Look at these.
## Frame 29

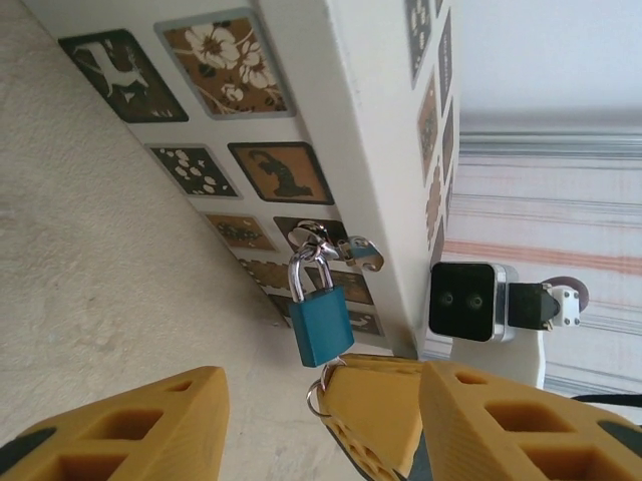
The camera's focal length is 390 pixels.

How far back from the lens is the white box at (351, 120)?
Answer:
3.7 inches.
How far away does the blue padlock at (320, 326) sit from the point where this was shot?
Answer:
5.6 inches.
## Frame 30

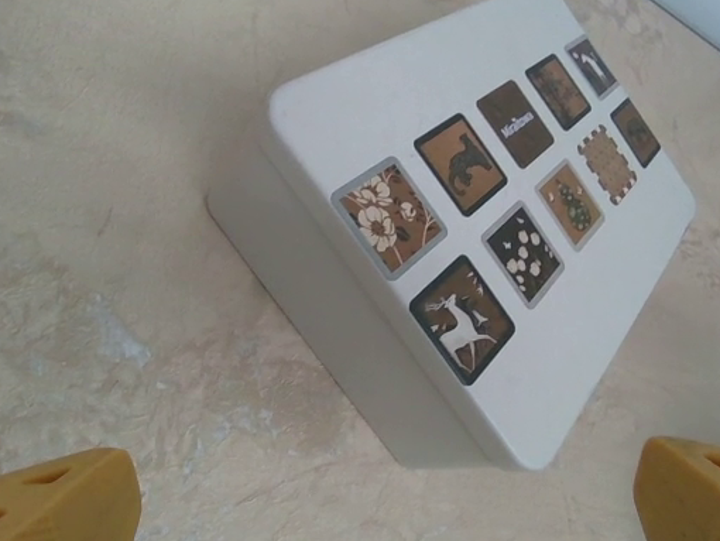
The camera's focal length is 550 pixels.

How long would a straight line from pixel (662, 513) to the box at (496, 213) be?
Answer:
6.6 inches.
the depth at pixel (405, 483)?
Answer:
10.7 inches.
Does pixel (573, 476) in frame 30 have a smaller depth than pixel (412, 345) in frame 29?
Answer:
Nope.
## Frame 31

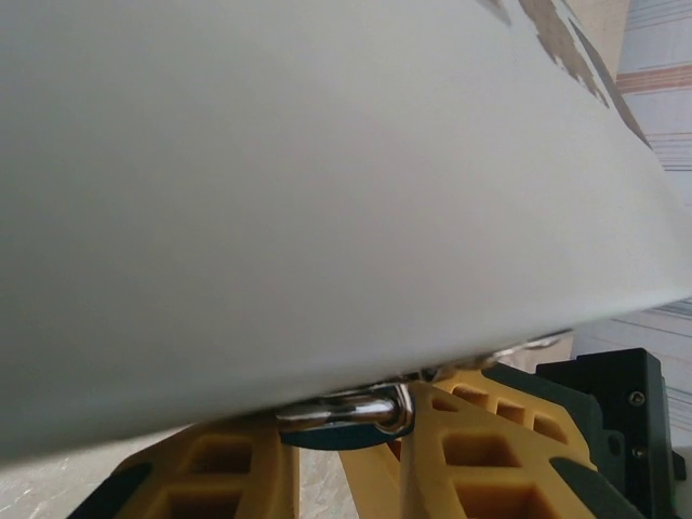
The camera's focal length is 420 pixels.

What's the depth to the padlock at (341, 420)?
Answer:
2.7 inches.
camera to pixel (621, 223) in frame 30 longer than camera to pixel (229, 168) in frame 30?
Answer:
Yep.
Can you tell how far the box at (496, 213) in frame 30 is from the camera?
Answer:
9.4 inches.
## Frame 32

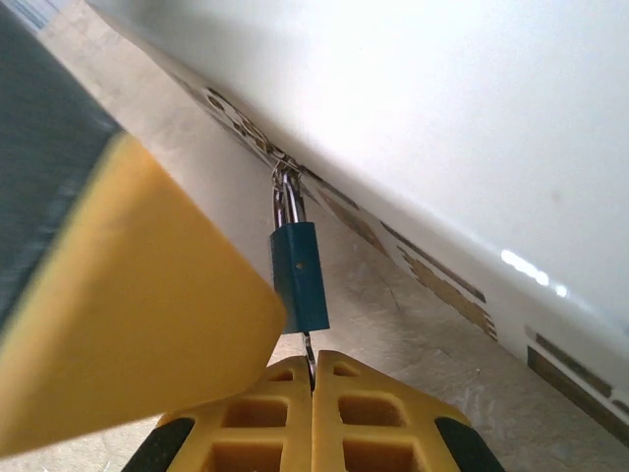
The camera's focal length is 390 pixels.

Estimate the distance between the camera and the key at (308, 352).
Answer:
3.6 inches.
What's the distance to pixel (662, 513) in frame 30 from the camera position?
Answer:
3.4 inches.
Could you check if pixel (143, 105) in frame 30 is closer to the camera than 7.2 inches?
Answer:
Nope.
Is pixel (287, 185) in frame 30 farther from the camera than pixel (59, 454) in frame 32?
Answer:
Yep.
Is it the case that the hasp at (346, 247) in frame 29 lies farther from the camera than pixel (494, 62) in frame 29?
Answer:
Nope.
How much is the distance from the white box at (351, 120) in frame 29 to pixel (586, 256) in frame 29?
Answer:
31.1 inches.
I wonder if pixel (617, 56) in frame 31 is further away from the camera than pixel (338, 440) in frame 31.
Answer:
Yep.
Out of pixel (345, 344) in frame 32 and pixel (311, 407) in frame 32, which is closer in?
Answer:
Pixel (311, 407) in frame 32.
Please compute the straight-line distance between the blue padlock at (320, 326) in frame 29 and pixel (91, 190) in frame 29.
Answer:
3.5 inches.
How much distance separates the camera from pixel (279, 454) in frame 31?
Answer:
2.6 inches.
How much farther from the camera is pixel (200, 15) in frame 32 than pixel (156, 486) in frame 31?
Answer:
1.0 inches.
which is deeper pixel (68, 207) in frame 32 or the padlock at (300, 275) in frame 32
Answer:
The padlock at (300, 275) in frame 32.
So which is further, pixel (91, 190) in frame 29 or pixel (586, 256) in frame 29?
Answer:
Pixel (586, 256) in frame 29.
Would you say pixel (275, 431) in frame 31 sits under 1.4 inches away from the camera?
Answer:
Nope.
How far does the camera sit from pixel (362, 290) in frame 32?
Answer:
5.1 inches.
